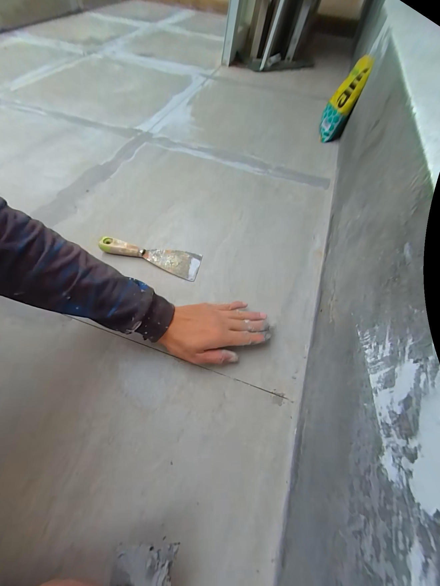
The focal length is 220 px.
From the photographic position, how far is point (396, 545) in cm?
12.6

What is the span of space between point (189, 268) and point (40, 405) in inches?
12.44

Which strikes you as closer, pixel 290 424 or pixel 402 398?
pixel 402 398

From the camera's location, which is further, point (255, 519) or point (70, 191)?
point (70, 191)

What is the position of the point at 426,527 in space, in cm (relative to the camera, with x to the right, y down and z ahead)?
(10.5, 12.0, 11.5)

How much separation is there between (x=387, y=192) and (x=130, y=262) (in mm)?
431

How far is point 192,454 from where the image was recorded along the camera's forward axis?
0.30m

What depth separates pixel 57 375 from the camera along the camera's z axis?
1.113 feet

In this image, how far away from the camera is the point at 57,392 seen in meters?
0.33

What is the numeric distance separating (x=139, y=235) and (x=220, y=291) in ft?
0.78

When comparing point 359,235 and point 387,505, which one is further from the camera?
point 359,235

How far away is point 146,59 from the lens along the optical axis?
118.5 cm

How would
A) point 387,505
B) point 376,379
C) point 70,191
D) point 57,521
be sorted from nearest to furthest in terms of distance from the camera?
point 387,505, point 376,379, point 57,521, point 70,191

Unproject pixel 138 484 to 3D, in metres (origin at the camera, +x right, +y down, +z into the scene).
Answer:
(-0.102, 0.239, 0.281)

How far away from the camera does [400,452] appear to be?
0.470 ft

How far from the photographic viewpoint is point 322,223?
554 millimetres

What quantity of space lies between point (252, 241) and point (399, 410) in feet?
1.35

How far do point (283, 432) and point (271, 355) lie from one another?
0.11m

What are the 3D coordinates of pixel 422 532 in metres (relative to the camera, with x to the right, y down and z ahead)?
(0.104, 0.123, 0.116)

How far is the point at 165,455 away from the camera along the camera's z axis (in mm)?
297

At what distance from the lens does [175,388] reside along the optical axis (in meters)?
0.34

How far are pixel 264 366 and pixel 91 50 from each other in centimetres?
166.0

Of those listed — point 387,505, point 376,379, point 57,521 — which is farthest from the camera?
point 57,521
